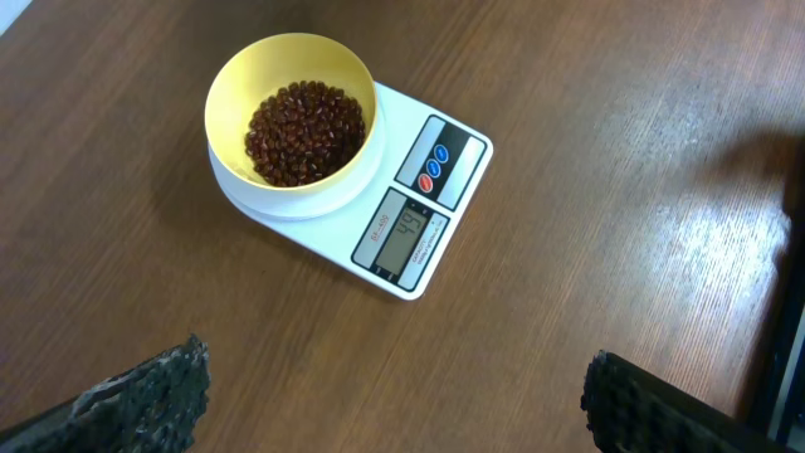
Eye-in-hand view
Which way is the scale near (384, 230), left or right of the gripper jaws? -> left
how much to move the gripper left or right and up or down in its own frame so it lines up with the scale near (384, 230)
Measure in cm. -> 1.5cm left and 7.2cm down
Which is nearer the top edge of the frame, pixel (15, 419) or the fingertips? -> the fingertips
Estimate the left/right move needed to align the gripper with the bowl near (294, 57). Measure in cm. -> 8.2cm left
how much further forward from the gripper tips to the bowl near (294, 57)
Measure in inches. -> 10.4in
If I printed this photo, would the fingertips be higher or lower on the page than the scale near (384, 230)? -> lower
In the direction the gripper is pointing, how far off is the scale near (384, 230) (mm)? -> 218mm
